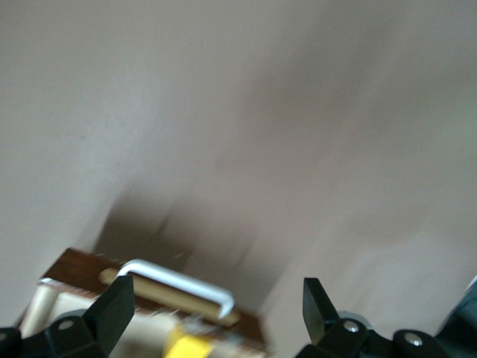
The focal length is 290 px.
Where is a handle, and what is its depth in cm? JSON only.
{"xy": [146, 268], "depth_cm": 39.6}
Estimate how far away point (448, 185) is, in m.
0.59
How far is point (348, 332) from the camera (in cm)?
10.1
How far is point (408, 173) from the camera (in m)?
0.57
